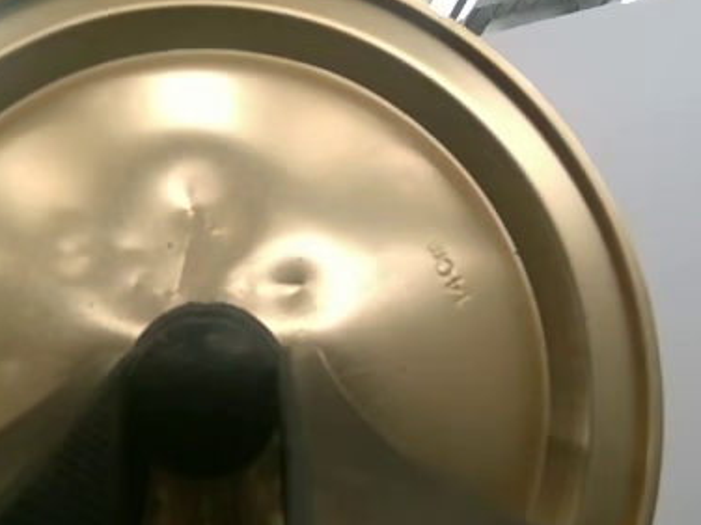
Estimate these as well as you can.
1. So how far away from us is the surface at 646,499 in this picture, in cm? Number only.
14.6
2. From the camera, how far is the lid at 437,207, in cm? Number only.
15.5
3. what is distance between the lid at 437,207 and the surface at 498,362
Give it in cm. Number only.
3.4
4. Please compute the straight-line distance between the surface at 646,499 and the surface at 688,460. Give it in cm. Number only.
30.6
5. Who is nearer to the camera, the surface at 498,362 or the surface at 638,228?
surface at 498,362
